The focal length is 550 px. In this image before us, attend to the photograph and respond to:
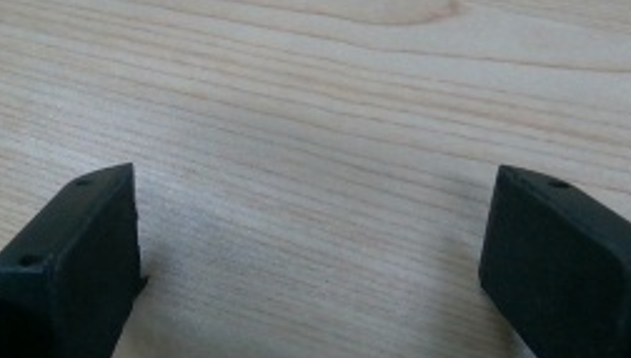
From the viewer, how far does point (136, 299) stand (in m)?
0.100

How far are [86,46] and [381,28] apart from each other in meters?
0.074

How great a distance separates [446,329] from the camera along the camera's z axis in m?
0.103

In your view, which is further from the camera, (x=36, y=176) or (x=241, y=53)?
(x=241, y=53)

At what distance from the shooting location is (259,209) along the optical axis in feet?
0.366

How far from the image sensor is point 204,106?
0.403 ft

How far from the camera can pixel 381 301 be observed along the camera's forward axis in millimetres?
104

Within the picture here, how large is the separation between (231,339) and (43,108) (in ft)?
0.225

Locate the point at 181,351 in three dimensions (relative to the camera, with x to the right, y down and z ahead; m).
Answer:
(-0.024, 0.031, 0.096)

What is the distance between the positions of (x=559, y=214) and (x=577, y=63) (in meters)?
0.075

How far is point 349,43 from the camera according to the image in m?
0.135

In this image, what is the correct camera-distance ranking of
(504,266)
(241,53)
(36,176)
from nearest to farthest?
(504,266) → (36,176) → (241,53)

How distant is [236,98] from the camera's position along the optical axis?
125 mm

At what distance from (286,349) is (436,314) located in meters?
0.029

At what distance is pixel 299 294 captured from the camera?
10.4cm

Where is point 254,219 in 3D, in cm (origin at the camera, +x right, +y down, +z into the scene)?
(-1.3, 0.8, 11.0)

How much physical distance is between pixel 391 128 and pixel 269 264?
0.042m

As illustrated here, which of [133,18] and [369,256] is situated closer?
[369,256]

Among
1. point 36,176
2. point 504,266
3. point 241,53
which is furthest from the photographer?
point 241,53

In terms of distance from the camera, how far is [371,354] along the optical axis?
0.326 feet

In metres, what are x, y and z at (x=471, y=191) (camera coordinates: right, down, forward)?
(0.032, 0.003, 0.118)

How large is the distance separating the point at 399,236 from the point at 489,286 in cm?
1.9

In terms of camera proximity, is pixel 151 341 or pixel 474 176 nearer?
pixel 151 341
